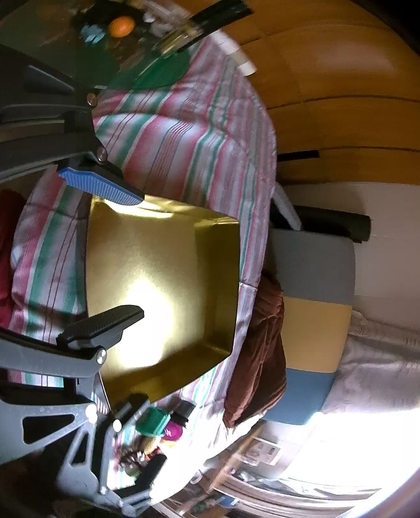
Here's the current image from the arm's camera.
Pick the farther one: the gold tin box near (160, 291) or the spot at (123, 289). gold tin box near (160, 291)
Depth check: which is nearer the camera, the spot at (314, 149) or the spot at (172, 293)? spot at (172, 293)
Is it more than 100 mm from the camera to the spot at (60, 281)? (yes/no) yes
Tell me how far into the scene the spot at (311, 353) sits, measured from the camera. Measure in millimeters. 804
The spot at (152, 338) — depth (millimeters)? 290
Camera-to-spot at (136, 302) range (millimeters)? 269
